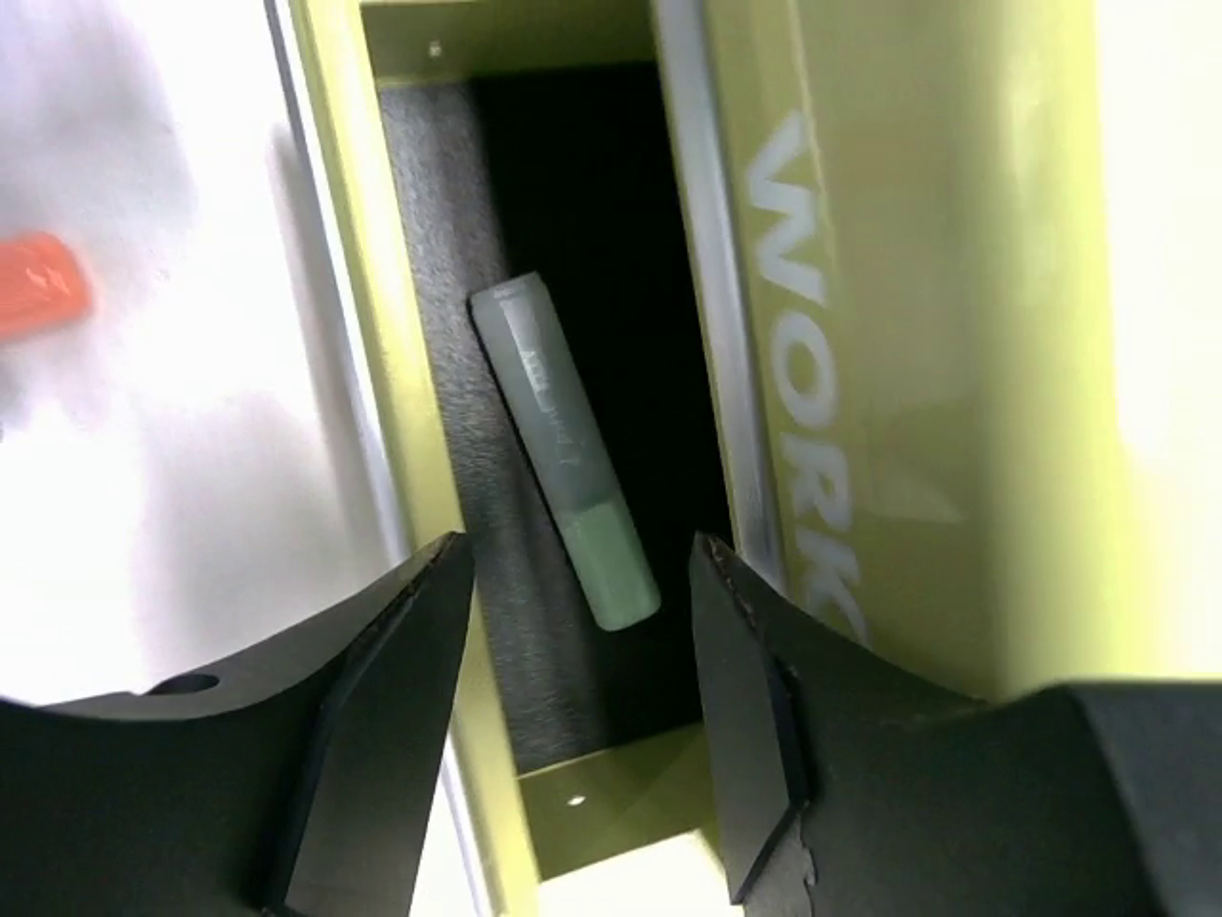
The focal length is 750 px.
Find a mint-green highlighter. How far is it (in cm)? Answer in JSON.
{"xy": [566, 449], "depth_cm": 23.0}
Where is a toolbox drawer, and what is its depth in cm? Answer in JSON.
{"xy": [631, 191], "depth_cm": 23.5}
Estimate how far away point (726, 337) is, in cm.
13.4
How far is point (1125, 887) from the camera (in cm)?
3.1
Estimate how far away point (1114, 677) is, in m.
0.083
